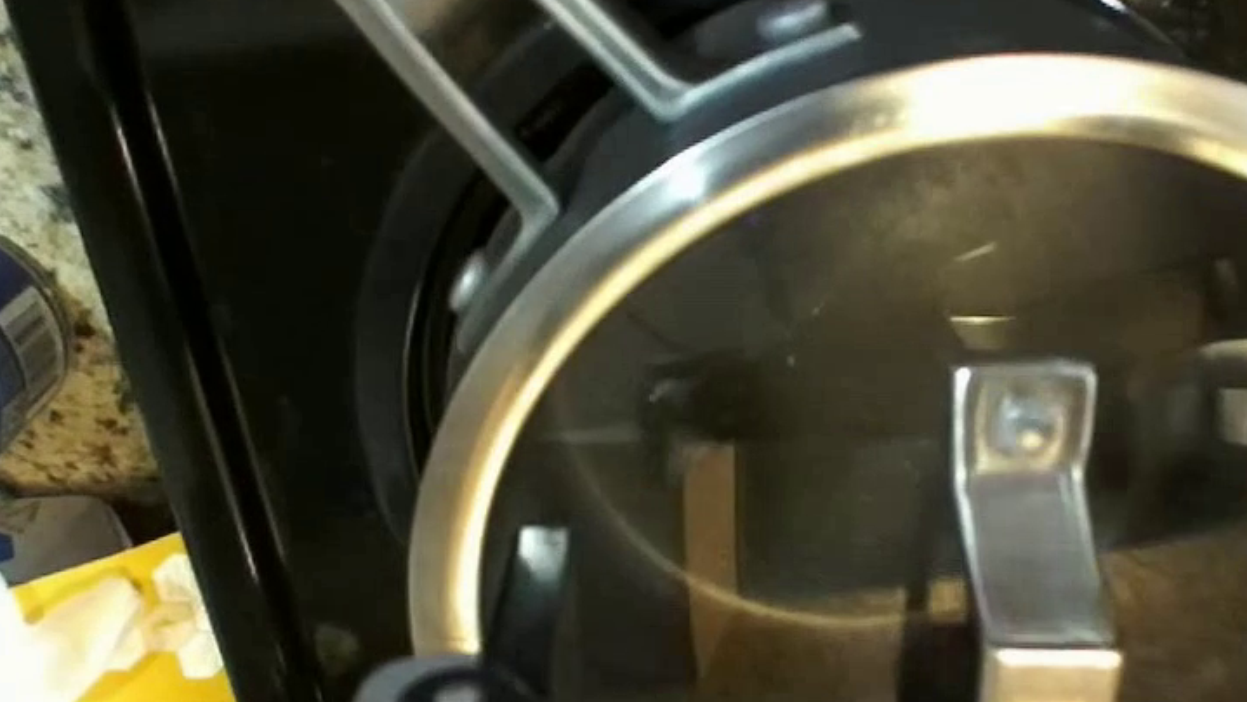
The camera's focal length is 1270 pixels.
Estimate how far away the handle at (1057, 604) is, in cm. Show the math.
Actual size ≈ 1.7 cm
Endpoints: (975, 607), (1110, 603)
Size in pixels = √((1110 - 975)² + (607 - 603)²) = 135 px
Distance = focal length · actual size / size in pixels = 1270 · 1.7 / 135 = 16.0 cm
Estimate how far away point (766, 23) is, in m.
0.195
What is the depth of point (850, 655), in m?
0.312
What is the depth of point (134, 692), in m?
0.373
